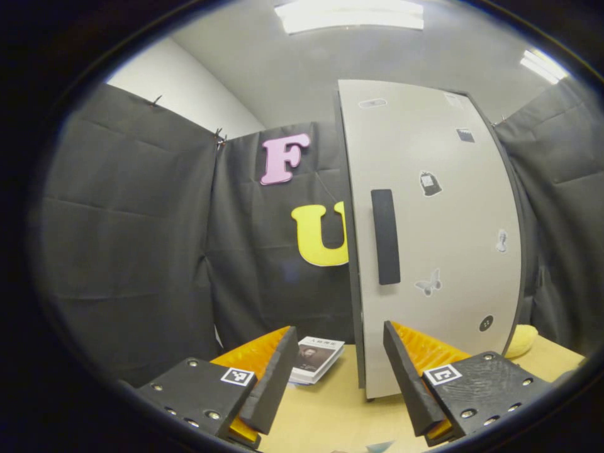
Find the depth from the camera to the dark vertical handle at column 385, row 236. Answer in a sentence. The distance from the camera to the dark vertical handle at column 385, row 236 is 142 millimeters.
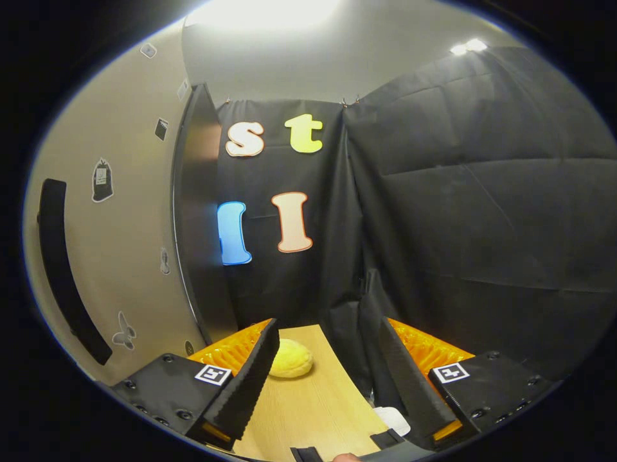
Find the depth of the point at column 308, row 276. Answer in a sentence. The distance from the camera to the point at column 308, row 276 is 903 millimeters.
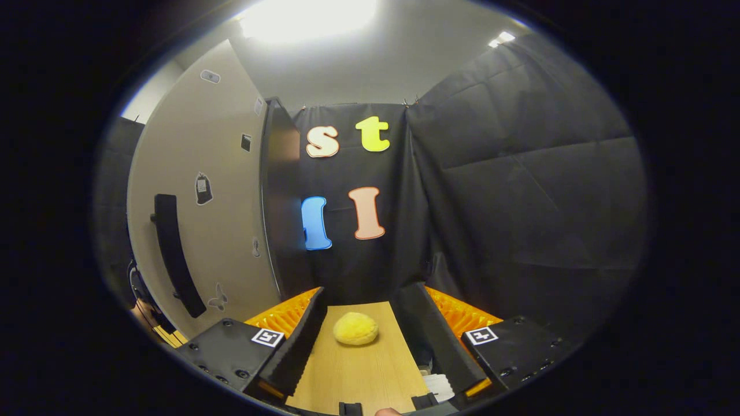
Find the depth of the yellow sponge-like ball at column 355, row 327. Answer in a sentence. The distance from the camera to the yellow sponge-like ball at column 355, row 327 is 485 millimeters.
